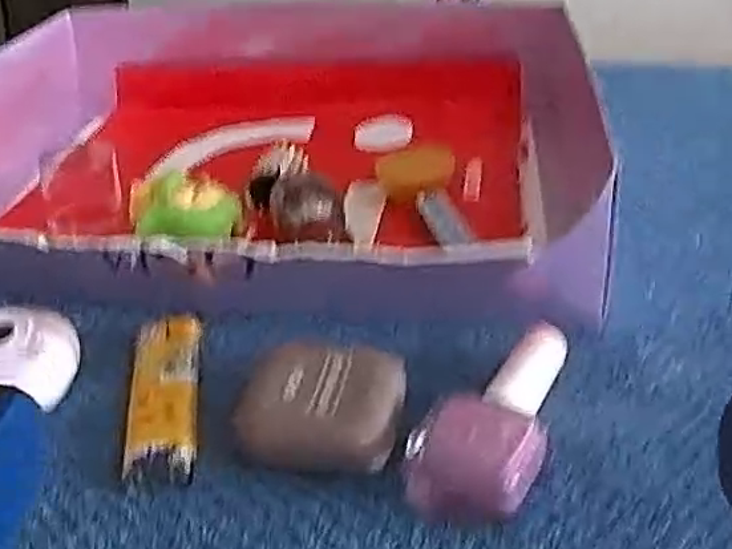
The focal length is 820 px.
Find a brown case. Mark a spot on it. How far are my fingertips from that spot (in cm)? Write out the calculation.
Where the fingertips would meet: pixel (387, 382), depth ≈ 12.9 cm
Brown case: pixel (320, 406), depth ≈ 23.3 cm
Ahead = object depth - fingertip depth = 23.3 - 12.9 = 10.4 cm
Right of the fingertips ≈ -1.9 cm
Down from the fingertips ≈ 3.7 cm
Total distance = sqrt(ahead^2 + right^2 + down^2) = sqrt(10.4^2 + (-1.9)^2 + 3.7^2) = 11.2 cm
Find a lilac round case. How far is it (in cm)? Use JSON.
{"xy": [8, 355], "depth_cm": 24.7}
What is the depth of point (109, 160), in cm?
43.7
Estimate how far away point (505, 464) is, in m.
0.21
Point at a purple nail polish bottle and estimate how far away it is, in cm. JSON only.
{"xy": [482, 432], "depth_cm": 21.7}
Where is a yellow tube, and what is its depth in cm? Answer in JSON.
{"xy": [161, 399], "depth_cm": 24.7}
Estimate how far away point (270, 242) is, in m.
0.35
